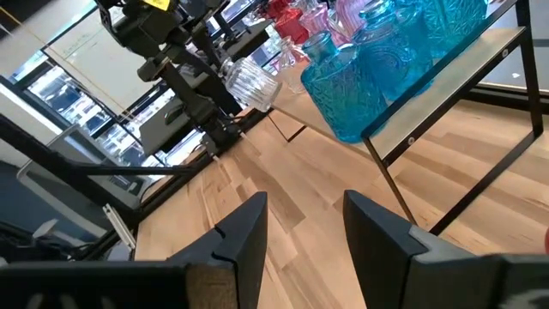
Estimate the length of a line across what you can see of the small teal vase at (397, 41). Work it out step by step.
Actual size: about 6.5 cm
Edge pixels: (365, 62), (425, 23)
Size in pixels = sqrt((425 - 365)^2 + (62 - 23)^2) = 72 px
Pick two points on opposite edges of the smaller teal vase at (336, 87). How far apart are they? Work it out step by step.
Actual size: about 5.8 cm
Edge pixels: (313, 102), (368, 69)
Size in pixels = sqrt((368 - 313)^2 + (102 - 69)^2) = 64 px
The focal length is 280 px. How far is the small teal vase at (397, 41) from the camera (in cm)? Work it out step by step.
Distance from the camera = focal length * actual size / size in pixels = 280 * 6.5 / 72 = 25.3 cm
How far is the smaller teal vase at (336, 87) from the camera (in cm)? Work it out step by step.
Distance from the camera = focal length * actual size / size in pixels = 280 * 5.8 / 64 = 25.4 cm
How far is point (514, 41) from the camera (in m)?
0.267
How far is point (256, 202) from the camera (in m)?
0.091
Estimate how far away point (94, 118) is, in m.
3.038
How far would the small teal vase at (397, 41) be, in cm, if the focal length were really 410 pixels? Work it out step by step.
Distance from the camera = focal length * actual size / size in pixels = 410 * 6.5 / 72 = 37.0 cm
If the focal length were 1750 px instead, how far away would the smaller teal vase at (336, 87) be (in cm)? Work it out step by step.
Distance from the camera = focal length * actual size / size in pixels = 1750 * 5.8 / 64 = 158.6 cm
